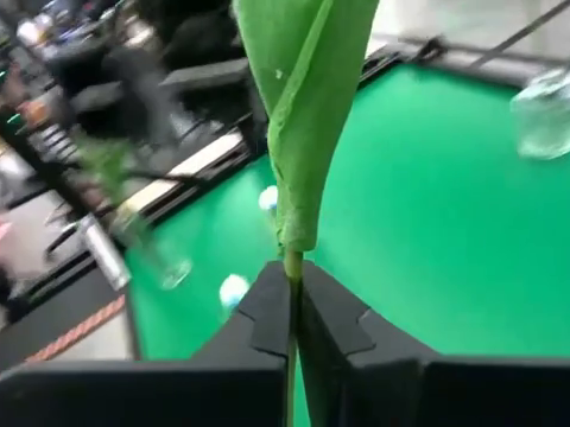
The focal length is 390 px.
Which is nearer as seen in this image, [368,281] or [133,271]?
[368,281]

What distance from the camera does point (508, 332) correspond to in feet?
1.329

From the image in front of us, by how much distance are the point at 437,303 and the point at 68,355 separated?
2.141m

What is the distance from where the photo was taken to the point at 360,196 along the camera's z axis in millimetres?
631

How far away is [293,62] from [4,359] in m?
2.888

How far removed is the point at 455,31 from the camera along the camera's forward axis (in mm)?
2872

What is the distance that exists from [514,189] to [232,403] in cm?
58.1

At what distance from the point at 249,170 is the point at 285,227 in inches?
28.76

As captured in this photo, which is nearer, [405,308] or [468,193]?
[405,308]

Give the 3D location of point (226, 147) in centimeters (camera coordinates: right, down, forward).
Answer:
(-14.0, -15.5, 90.0)

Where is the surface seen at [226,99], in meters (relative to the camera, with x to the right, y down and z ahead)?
(-0.042, -0.080, 0.267)

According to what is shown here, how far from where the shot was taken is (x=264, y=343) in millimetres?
61

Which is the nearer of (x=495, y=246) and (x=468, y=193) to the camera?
(x=495, y=246)

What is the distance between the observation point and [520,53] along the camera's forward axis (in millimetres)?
2358

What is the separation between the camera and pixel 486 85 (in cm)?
70.2

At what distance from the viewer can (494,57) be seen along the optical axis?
8.002ft

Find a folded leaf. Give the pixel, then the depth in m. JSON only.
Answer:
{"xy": [305, 106], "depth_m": 0.084}

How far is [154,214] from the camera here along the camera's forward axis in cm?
82.2
